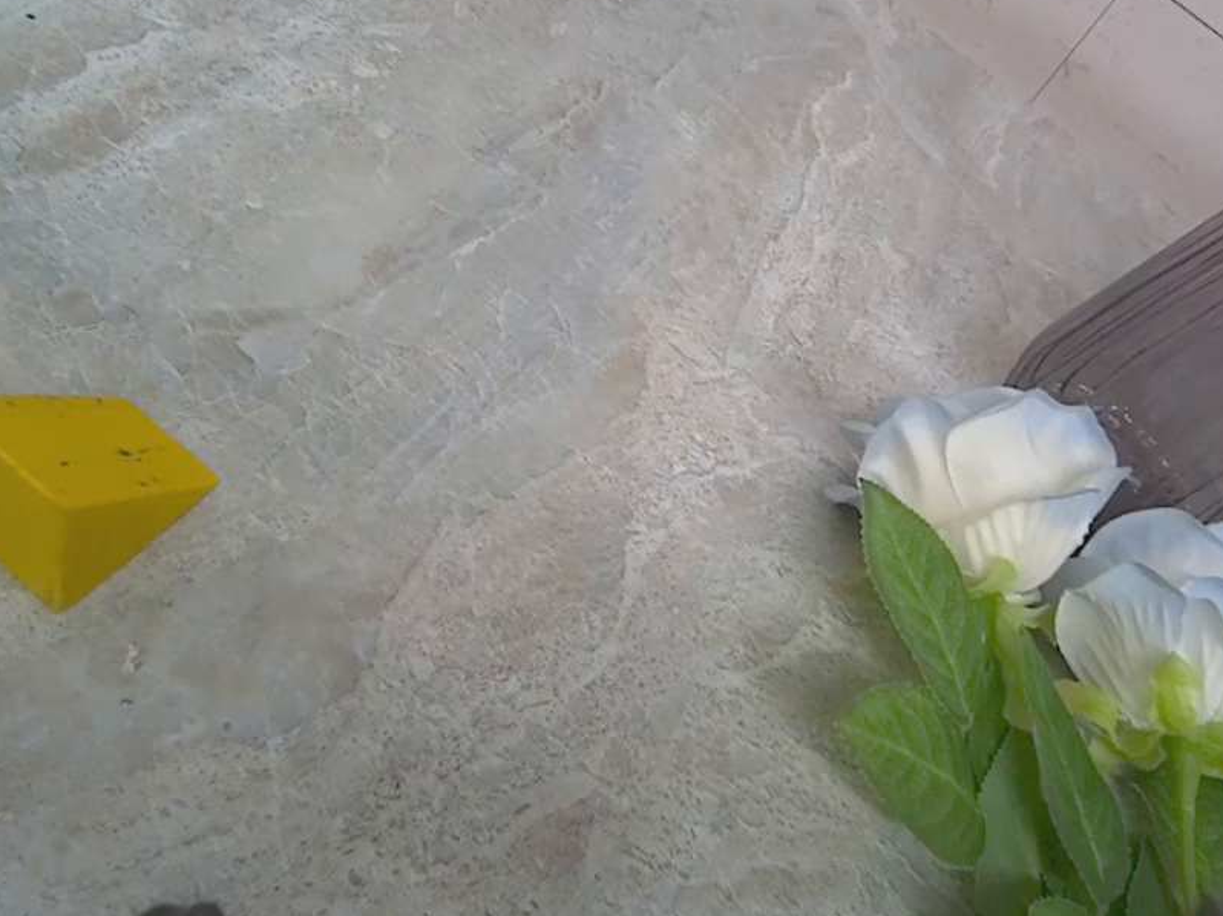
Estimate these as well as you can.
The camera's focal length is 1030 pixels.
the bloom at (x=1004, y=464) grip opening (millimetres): 56
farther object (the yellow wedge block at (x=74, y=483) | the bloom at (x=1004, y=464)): bloom
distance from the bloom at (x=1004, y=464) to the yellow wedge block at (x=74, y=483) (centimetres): 20.8
